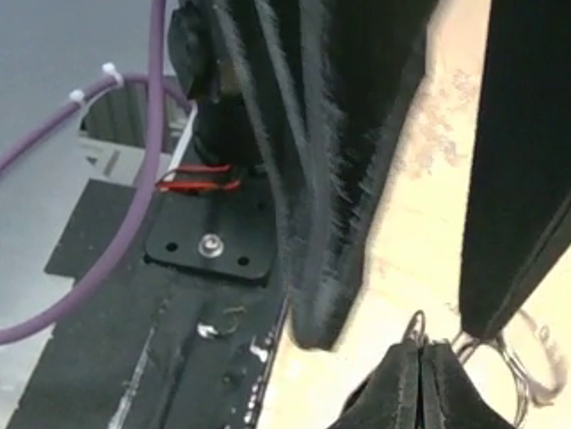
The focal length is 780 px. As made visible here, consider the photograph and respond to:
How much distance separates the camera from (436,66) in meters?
0.556

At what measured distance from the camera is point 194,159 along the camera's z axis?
1.582 feet

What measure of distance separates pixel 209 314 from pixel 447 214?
158 millimetres

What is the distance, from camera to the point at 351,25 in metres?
0.097

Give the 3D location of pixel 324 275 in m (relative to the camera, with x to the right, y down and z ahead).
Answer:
(0.007, 0.010, 0.133)

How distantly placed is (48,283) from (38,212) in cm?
4.9

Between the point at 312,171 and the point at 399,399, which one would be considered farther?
the point at 312,171

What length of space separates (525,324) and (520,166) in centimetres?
31.6

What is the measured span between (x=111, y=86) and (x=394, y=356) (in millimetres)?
431

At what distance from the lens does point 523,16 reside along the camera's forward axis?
139 mm

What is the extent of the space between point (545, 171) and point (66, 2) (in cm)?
50.8

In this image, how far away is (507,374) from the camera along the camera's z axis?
412mm

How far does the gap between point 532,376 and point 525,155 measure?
0.308 meters

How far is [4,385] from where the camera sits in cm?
40.7

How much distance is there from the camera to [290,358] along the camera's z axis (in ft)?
1.381

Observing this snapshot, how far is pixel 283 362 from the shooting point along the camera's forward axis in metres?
0.420

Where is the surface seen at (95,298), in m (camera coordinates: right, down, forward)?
(-0.097, 0.044, 0.435)

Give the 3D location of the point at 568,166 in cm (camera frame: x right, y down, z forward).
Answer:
(4.7, -0.8, 12.3)

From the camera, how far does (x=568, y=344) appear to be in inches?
16.65
